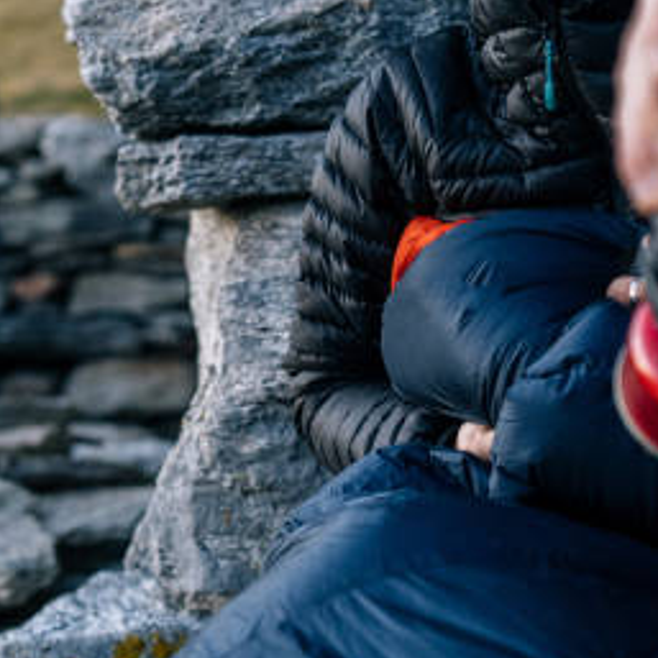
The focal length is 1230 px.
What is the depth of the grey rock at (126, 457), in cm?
424.2
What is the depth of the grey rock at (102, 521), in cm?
370.9
